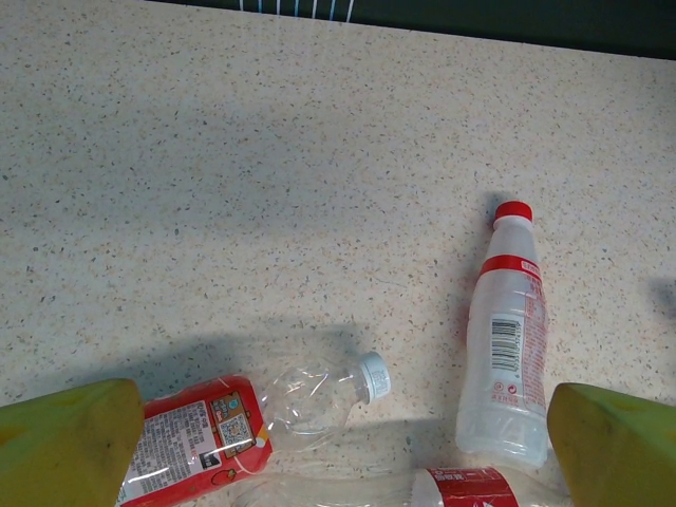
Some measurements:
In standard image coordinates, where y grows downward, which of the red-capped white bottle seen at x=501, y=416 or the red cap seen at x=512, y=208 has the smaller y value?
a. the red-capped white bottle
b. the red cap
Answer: b
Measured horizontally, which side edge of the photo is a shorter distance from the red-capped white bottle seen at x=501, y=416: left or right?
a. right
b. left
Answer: a
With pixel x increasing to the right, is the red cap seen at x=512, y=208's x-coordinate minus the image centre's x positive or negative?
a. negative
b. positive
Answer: b
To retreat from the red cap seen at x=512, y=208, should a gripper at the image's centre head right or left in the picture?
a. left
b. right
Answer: a
